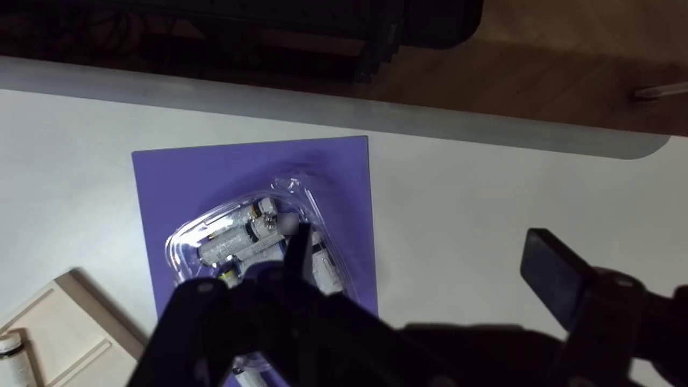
Q1. The spot at [75, 313] and the spot at [15, 106]: distance? [centimeters]
A1. 23.5 centimeters

Q2. How far does the spot at [127, 80] lie from the point of view of this shot? [centimeters]
A2. 43.1 centimeters

Q3. Between the spot at [436, 76] and the spot at [90, 153], which is nearer the lens?
A3. the spot at [90, 153]

Q4. How far away from the viewer does the spot at [203, 235] sit? [centimeters]
A4. 44.0 centimeters

Q5. depth from camera for the spot at [553, 153]
[centimeters]
A5. 47.3 centimeters

Q6. The spot at [127, 80] to the spot at [436, 76], how far? [centimeters]
A6. 101.5 centimeters

Q7. I'd like the distance from the camera to the spot at [75, 313]. [centimeters]
A7. 45.2 centimeters

